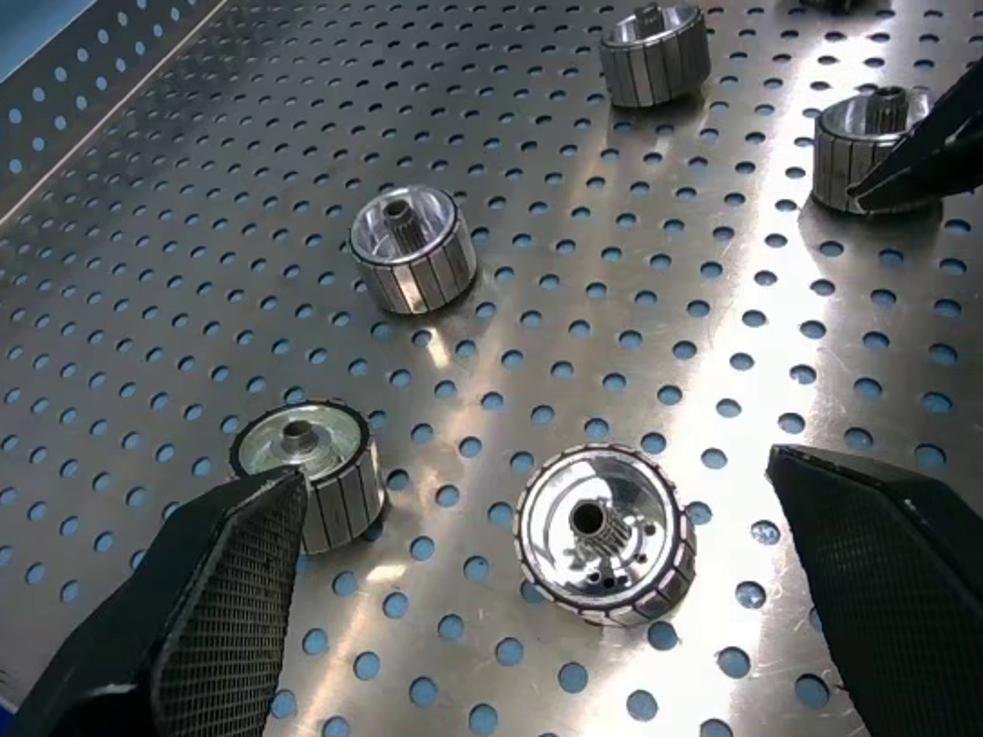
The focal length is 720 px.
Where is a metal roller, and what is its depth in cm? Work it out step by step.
Pixel: (656, 51)
Opposite edges: (604, 63), (707, 45)
Size in the image = √((707 − 604)² + (63 − 45)²) = 105 px
True size ≈ 3.5 cm
Depth = focal length × true size / size in the image = 720 × 3.5 / 105 = 24.0 cm
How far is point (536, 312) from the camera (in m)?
0.22
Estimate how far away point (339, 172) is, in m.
0.28
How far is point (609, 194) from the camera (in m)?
0.24
